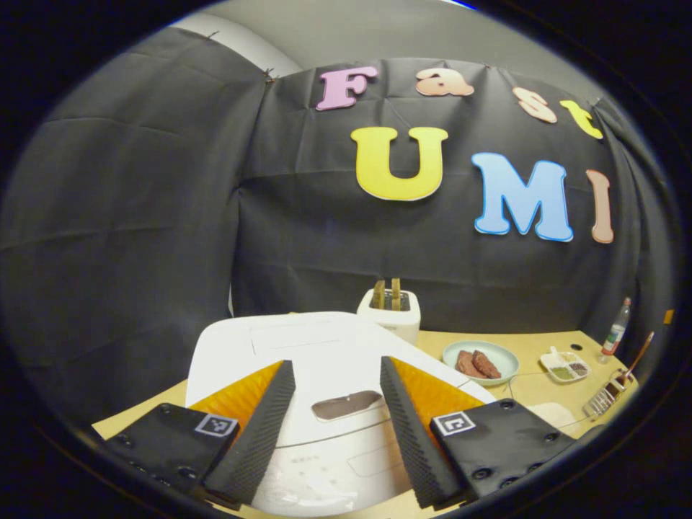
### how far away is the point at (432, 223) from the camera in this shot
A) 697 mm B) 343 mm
A)

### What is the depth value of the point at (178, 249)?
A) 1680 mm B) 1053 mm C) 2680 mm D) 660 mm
D)

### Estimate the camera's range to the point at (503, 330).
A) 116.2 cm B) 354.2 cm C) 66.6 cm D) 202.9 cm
C)

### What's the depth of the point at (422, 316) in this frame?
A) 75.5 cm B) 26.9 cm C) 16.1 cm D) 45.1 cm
A)

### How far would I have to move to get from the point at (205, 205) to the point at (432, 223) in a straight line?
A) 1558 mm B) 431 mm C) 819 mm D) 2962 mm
C)

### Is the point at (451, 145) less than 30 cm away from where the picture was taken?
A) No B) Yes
A)

